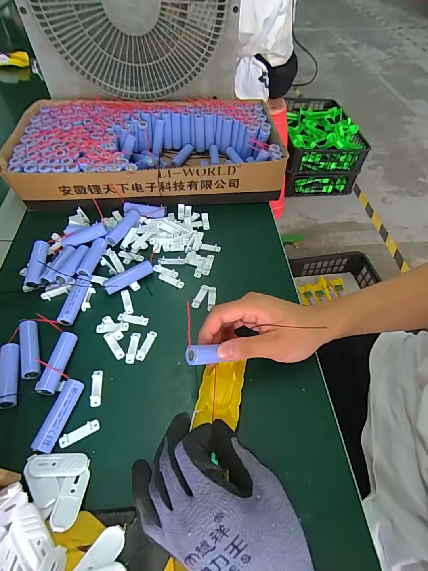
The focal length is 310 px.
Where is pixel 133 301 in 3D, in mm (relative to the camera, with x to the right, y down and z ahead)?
(-102, 20, 399)

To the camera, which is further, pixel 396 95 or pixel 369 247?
pixel 396 95

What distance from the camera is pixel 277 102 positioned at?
1.254 m

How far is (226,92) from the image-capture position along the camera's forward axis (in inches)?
25.37

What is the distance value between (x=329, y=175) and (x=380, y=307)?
1.433 metres

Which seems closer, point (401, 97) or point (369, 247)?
point (369, 247)

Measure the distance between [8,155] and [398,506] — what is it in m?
0.672

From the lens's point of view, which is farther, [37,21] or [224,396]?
[37,21]

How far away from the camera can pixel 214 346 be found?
30.7 centimetres

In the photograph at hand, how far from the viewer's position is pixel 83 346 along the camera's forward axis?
357 mm

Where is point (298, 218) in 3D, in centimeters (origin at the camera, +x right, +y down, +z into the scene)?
(43.2, -34.4, 157.9)

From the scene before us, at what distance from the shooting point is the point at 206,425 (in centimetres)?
27.2

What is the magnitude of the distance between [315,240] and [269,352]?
1.314m

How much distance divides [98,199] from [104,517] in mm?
399

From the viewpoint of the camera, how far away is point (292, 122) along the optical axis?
5.699 ft

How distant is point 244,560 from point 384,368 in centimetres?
34.9

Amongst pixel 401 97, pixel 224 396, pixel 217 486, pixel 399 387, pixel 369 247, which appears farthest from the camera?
pixel 401 97

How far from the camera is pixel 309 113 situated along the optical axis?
173.8 cm

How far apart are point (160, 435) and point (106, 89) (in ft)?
1.872

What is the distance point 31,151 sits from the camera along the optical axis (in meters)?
0.460

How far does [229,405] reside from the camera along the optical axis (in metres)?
0.319

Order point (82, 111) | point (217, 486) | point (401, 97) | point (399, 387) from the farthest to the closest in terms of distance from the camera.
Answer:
point (401, 97), point (82, 111), point (399, 387), point (217, 486)

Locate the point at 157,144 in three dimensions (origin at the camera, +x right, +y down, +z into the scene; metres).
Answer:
(-0.104, -0.260, 0.572)
